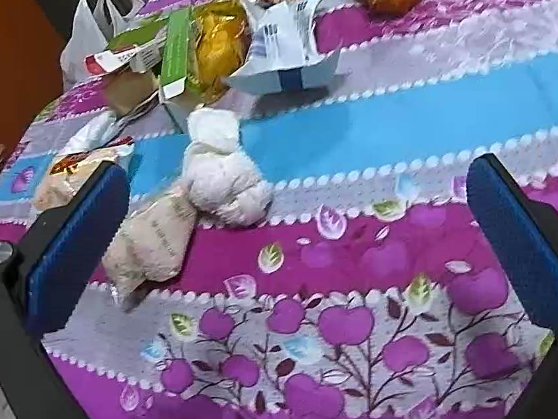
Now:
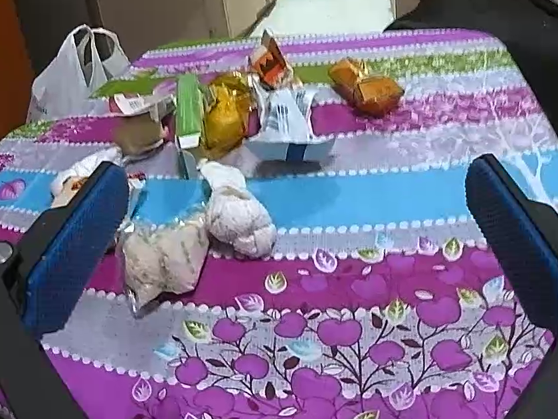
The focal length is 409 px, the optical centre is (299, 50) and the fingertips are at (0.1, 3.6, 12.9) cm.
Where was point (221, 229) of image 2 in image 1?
[197, 197]
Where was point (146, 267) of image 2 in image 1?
[116, 258]
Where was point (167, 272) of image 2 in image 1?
[140, 260]
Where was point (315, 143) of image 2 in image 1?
[310, 65]
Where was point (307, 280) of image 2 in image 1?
[309, 252]
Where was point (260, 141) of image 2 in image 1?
[243, 75]
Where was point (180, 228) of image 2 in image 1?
[155, 202]
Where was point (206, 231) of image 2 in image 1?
[187, 200]
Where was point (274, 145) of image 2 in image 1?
[260, 77]
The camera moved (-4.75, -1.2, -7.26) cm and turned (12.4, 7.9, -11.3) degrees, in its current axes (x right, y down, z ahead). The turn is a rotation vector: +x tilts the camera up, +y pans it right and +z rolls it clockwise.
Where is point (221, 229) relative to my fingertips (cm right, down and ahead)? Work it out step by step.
Same point in image 1: (197, 197)
Lens distortion: large, but it has little effect on this depth
Corrected for the turn = (197, 197) rotated by (-12.4, -7.9, 11.3) degrees = (78, 284)
Disparity in x = 78 - 221 = -143 px
Pixels from centre = 78 - 299 = -221 px
Depth = (focal length * move right - pixels from centre * move ahead) / disparity = (409 * (-4.75) - (-221) * (-7.26)) / (-143) = (-1942.75 - 1604.46) / (-143) = -3547.21 / (-143) = 24.8 cm
Right of the camera ≈ -5.2 cm
Down from the camera ≈ 11.8 cm
Offset = (right, down, depth) - fingertips = (-5.2, 11.8, 24.8) - (0.1, 3.6, 12.9) = (-5.3, 8.2, 11.9) cm
Would closing now pinch that exact spot? no
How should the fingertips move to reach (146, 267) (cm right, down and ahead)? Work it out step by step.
Same point in image 1: (116, 258)
Lens distortion: too large to triangulate
Depth ≈ 21.0 cm
Right of the camera ≈ -9.3 cm
Down from the camera ≈ 13.2 cm
Offset = (right, down, depth) - fingertips = (-9.3, 13.2, 21.0) - (0.1, 3.6, 12.9) = (-9.4, 9.6, 8.1) cm
Would closing now pinch that exact spot? no
